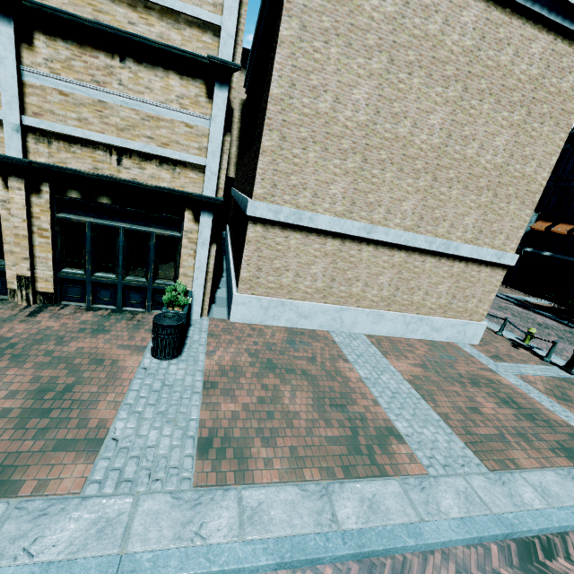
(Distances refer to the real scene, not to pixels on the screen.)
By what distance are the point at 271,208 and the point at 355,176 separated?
251 centimetres

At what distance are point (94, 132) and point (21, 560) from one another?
282 inches

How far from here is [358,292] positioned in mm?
9180

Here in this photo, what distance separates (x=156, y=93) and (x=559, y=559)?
10704 millimetres

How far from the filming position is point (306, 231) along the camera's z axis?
814cm

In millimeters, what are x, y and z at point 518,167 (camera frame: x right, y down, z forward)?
(7138, -3686, 8836)

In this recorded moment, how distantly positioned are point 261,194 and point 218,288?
5.07m

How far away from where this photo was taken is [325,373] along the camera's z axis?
692 cm

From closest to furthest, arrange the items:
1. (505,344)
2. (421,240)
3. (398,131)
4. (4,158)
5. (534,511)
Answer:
(534,511) < (4,158) < (398,131) < (421,240) < (505,344)

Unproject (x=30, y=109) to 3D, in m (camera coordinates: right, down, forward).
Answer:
(-5.36, -3.70, 5.99)

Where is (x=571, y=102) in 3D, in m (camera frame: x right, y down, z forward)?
(8.41, -5.44, 8.48)

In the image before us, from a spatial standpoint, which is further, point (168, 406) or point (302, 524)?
point (168, 406)

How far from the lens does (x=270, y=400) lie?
565 centimetres

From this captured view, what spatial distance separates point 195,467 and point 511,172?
11296 mm

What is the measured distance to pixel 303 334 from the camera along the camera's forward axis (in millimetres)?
8648

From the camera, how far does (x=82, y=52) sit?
5852 mm

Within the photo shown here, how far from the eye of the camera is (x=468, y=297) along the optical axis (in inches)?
401

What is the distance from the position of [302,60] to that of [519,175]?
746 centimetres

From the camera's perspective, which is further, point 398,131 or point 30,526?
point 398,131

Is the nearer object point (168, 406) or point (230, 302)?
point (168, 406)

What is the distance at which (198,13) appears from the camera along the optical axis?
19.5 ft

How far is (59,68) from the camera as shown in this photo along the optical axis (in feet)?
19.2

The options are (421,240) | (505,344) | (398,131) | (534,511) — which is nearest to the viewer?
(534,511)
